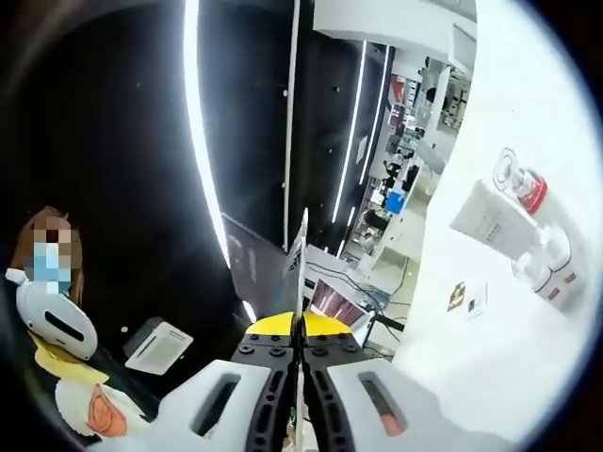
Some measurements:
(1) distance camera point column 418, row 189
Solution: 8.3ft.
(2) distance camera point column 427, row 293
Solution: 1.8ft.
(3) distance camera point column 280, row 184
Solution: 10.9ft.
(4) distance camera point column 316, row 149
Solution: 12.4ft.
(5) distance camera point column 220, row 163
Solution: 7.2ft.
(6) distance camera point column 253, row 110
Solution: 7.1ft.
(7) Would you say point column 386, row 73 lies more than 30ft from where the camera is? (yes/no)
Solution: No.
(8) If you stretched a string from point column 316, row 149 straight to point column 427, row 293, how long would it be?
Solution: 12.1ft.
